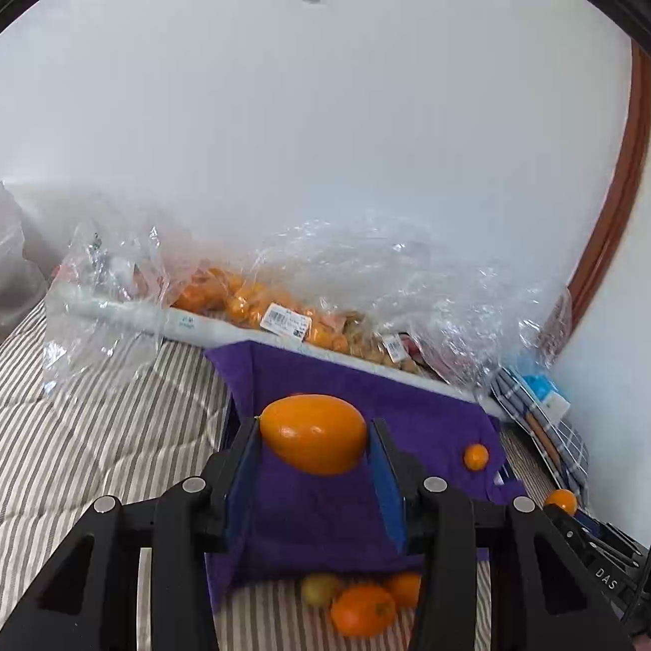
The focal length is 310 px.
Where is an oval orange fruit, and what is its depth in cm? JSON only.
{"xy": [314, 432], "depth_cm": 10.6}
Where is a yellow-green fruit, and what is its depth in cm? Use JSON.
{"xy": [319, 588], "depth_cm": 15.2}
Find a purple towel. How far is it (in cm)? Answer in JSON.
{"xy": [308, 523], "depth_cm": 20.6}
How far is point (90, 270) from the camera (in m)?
0.236
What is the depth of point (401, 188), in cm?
40.0
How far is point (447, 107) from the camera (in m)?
0.327
